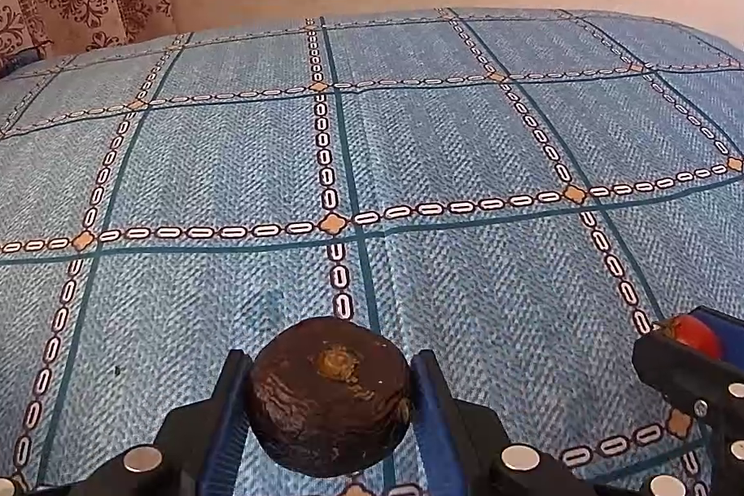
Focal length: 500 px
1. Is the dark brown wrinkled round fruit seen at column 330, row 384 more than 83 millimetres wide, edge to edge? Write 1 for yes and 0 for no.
0
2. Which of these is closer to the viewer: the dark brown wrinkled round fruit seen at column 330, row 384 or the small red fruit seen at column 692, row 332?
dark brown wrinkled round fruit
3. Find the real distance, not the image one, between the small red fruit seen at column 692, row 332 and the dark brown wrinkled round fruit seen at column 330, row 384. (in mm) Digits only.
123
